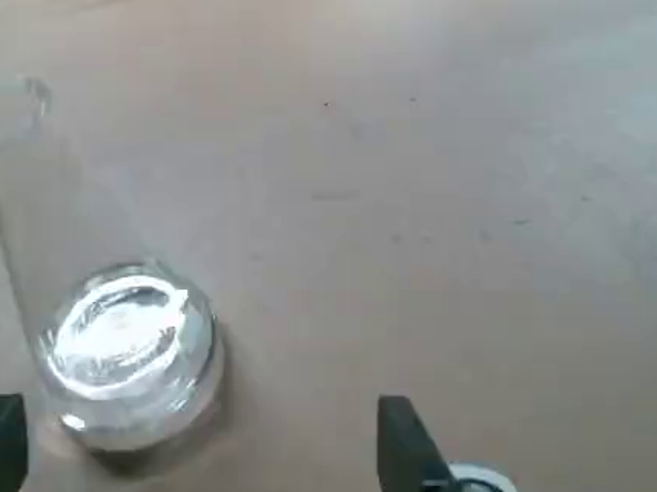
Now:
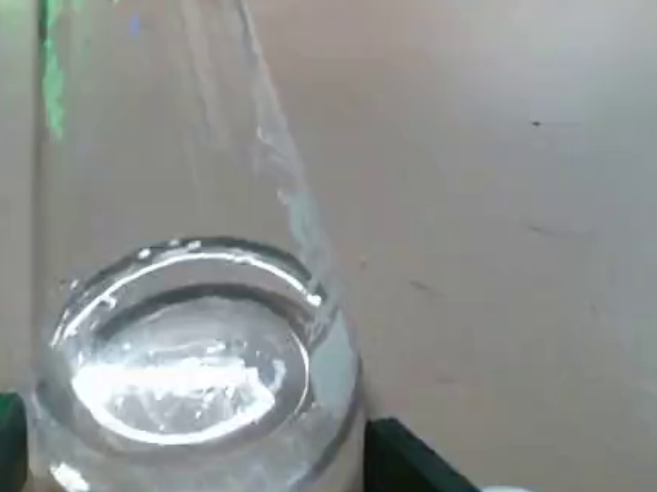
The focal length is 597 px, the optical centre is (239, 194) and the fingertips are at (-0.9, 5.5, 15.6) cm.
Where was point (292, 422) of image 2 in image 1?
[180, 356]
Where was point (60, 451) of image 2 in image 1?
[63, 409]
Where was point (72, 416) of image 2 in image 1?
[65, 390]
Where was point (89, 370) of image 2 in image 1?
[68, 363]
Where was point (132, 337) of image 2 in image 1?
[85, 337]
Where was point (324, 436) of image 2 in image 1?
[201, 358]
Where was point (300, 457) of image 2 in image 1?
[189, 373]
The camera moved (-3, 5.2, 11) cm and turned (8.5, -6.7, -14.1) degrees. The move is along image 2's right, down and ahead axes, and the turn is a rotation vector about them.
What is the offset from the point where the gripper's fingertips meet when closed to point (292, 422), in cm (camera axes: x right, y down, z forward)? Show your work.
Same point in image 1: (180, 356)
Lens distortion: small
Without the rotation = (180, 356) rotated by (-8.5, 6.7, 14.1) degrees = (198, 441)
Parallax in x = 198 - 292 = -94 px
Pixels from centre = 198 - 239 = -41 px
Depth = (focal length * move right - pixels from centre * move ahead) / parallax = (597 * (-3) - (-41) * 11) / (-94) = (-1791 - (-451)) / (-94) = -1340 / (-94) = 14.3 cm
Right of the camera = (x - centre x) * depth / focal length = (292 - 239) * 14.3 / 597 = 1.3 cm
Down from the camera = (y - centre y) * depth / focal length = (422 - 194) * 14.3 / 597 = 5.5 cm
Offset = (right, down, depth) - fingertips = (1.3, 5.5, 14.3) - (-0.9, 5.5, 15.6) = (2.2, 0.0, -1.3) cm
Between the fingers? maybe
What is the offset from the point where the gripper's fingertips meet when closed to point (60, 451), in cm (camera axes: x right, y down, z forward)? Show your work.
Same point in image 1: (63, 409)
Lens distortion: small
Without the rotation = (63, 409) rotated by (-8.5, 6.7, 14.1) degrees = (69, 462)
Parallax in y = 462 - 451 = 11 px
Pixels from centre = 462 - 194 = 268 px
Depth = (focal length * move down - pixels from centre * move ahead) / parallax = (597 * 5.2 - 268 * 11) / 11 = (3104.4 - 2948) / 11 = 156.4 / 11 = 14.2 cm
Right of the camera = (x - centre x) * depth / focal length = (60 - 239) * 14.2 / 597 = -4.3 cm
Down from the camera = (y - centre y) * depth / focal length = (451 - 194) * 14.2 / 597 = 6.1 cm
Offset = (right, down, depth) - fingertips = (-4.3, 6.1, 14.2) - (-0.9, 5.5, 15.6) = (-3.4, 0.6, -1.4) cm
Between the fingers? maybe
